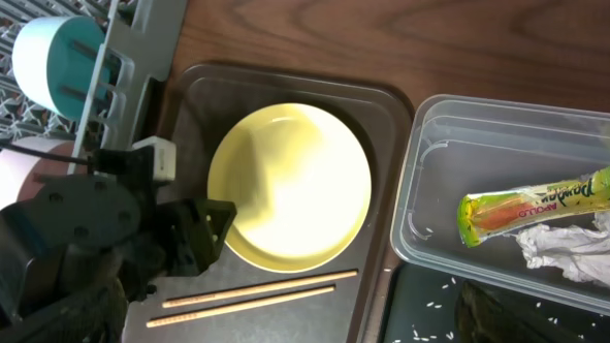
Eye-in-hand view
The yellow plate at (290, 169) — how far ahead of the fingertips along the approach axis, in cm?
28.9 cm
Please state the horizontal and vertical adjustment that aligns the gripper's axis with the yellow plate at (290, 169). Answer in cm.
right by 0.3 cm; down by 7.5 cm
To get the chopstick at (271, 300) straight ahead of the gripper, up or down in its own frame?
down
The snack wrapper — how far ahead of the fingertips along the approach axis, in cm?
19.8 cm
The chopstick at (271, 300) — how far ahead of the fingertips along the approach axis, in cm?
22.1 cm
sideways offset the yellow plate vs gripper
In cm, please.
right by 0.3 cm
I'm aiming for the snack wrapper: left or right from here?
right
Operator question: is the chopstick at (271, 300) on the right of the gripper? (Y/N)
N
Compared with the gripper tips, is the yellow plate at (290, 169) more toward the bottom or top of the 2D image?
top
